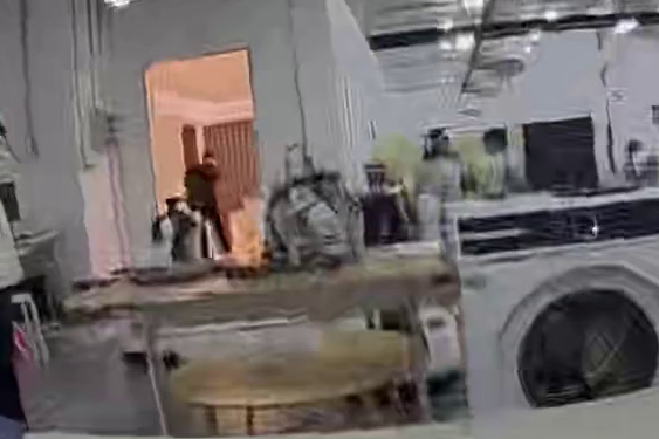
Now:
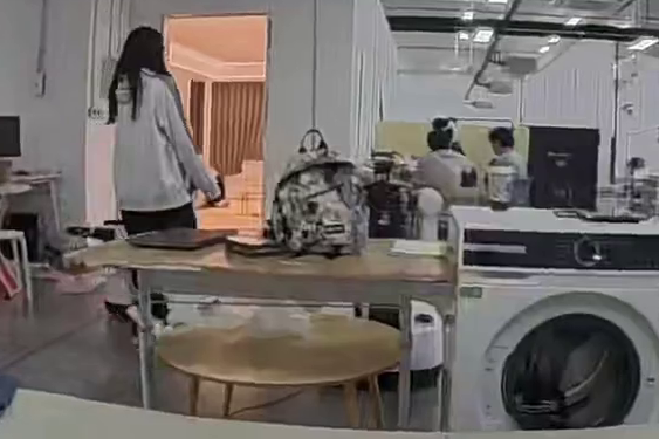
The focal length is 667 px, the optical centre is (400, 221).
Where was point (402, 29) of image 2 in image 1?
[383, 48]
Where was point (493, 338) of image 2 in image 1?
[503, 325]
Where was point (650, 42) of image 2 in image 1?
[630, 25]
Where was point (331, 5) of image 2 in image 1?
[308, 31]
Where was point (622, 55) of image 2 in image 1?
[604, 42]
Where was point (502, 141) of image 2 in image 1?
[497, 142]
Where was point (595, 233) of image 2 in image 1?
[590, 206]
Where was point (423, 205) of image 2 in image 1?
[421, 211]
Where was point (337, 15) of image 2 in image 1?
[315, 41]
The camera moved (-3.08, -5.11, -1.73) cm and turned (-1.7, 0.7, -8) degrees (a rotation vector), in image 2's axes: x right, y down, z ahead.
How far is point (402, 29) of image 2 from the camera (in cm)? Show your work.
Same point in image 1: (383, 48)
Lens distortion: small
Corrected for the turn = (383, 48) rotated by (1.7, -0.7, 8) degrees = (401, 25)
Parallax in y = 25 - 29 = -4 px, too small to triangulate
Estimated depth ≈ 862.9 cm
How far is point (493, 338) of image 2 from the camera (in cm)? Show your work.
Same point in image 1: (503, 325)
Lens distortion: small
Corrected for the turn = (503, 325) rotated by (1.7, -0.7, 8) degrees = (480, 317)
Parallax in y = 317 - 338 = -21 px
Pixels from centre = 317 - 221 = 96 px
Depth = (focal length * move down - pixels from centre * move ahead) / parallax = (667 * (-5.11) - 96 * (-1.73)) / (-21) = (-3408.37 - (-166.08)) / (-21) = -3242.29 / (-21) = 154.4 cm
